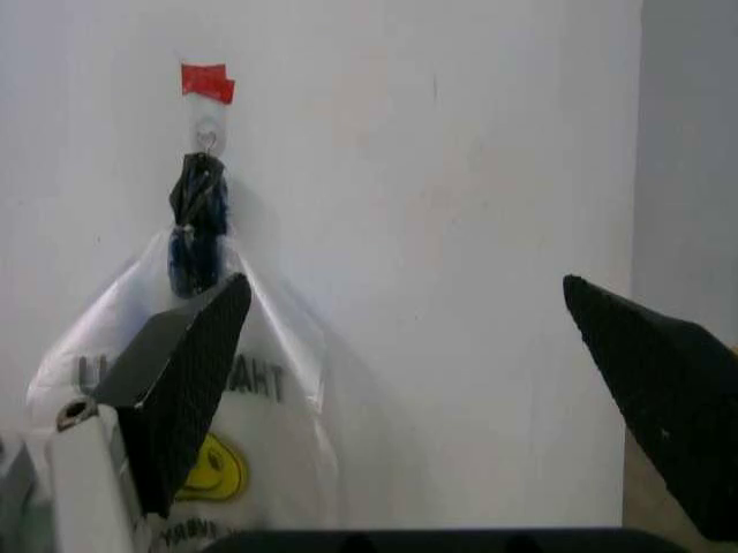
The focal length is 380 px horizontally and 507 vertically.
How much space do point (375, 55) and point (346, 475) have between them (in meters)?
0.37

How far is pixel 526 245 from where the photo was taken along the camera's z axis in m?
0.44

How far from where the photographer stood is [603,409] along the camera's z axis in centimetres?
45.5

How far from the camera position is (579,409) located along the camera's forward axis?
0.45 m

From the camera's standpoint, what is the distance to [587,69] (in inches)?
17.18

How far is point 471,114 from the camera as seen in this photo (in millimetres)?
435

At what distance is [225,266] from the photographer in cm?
41.3

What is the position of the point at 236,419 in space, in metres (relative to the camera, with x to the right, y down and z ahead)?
(-0.144, 0.116, 0.415)

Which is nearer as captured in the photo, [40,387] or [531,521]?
[40,387]

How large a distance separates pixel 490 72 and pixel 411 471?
367mm

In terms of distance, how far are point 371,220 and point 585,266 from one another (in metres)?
0.26

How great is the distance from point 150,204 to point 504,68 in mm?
429

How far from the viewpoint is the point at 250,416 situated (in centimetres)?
41.2

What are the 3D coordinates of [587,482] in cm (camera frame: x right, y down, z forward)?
(27.3, 18.6, 45.8)

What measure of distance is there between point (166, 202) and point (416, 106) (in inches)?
11.89

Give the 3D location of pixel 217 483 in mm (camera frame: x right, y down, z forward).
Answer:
(-168, 171, 420)

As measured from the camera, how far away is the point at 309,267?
43.8 centimetres

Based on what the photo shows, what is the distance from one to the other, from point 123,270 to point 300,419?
247mm

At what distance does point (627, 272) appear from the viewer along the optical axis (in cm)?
44.8
